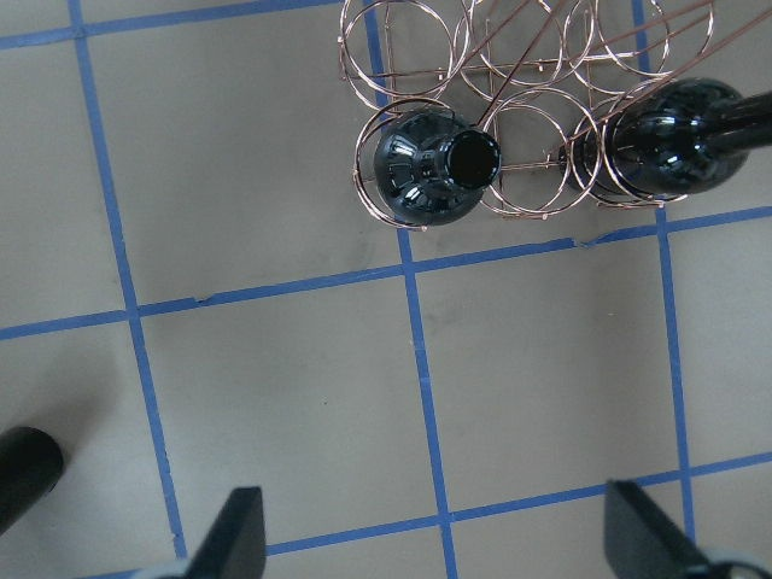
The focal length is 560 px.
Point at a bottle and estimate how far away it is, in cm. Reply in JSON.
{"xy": [419, 141], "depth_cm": 31.9}
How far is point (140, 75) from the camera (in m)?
0.463
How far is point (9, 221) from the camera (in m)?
0.467
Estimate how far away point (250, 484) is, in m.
0.506
